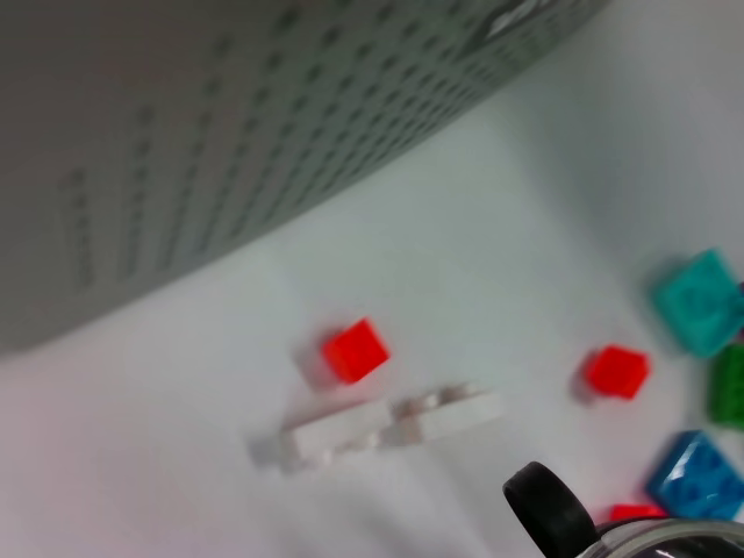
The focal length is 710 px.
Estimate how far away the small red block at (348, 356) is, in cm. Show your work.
Actual size ≈ 1.9 cm
Edges: (331, 368), (378, 338)
Apparent size = √((378 − 331)² + (368 − 338)²) = 56 px
Depth = focal length × actual size ÷ apparent size = 710 × 1.9 ÷ 56 = 24.1 cm
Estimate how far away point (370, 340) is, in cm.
23.5
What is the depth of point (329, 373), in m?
0.239
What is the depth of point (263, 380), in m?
0.231
